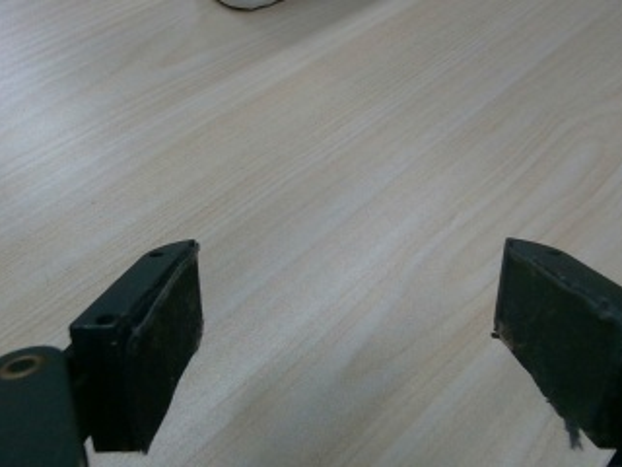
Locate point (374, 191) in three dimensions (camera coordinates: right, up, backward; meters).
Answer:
(0.026, 0.017, -0.171)

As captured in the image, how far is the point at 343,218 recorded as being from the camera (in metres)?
0.164

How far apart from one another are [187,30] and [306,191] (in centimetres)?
13.5

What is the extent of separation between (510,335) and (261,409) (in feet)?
0.244

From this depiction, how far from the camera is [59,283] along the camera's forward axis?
0.493 ft

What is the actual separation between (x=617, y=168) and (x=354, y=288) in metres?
0.128

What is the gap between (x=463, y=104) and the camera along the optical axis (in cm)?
20.0

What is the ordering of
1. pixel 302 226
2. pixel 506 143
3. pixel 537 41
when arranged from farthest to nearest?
pixel 537 41 → pixel 506 143 → pixel 302 226

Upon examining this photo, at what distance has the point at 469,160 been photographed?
180 millimetres

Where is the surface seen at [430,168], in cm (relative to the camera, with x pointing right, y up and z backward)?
(5.1, 2.8, -17.8)

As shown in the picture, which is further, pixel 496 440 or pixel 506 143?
pixel 506 143

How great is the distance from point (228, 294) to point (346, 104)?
109mm

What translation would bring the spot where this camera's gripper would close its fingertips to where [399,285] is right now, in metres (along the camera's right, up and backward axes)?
(0.020, -0.011, -0.035)

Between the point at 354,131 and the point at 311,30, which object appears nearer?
the point at 354,131

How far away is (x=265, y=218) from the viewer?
16.5cm

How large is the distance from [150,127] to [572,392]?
18.6 centimetres

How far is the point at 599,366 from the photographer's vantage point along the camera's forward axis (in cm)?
6.6

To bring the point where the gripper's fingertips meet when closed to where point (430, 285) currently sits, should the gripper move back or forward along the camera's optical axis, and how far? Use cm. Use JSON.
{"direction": "forward", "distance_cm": 3.5}

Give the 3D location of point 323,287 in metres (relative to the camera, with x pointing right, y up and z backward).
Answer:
(0.005, -0.019, -0.148)

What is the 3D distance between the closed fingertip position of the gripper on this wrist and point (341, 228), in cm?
4.9

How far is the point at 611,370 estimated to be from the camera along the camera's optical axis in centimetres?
6.4

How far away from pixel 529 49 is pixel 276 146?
0.151m

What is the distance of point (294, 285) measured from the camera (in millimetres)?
149

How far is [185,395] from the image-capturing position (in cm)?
12.9

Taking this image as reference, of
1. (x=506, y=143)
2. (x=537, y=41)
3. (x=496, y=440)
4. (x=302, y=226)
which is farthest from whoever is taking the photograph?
(x=537, y=41)

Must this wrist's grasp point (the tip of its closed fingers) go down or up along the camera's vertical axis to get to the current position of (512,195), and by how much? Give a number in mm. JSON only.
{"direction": "up", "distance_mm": 23}

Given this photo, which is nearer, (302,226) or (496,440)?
(496,440)
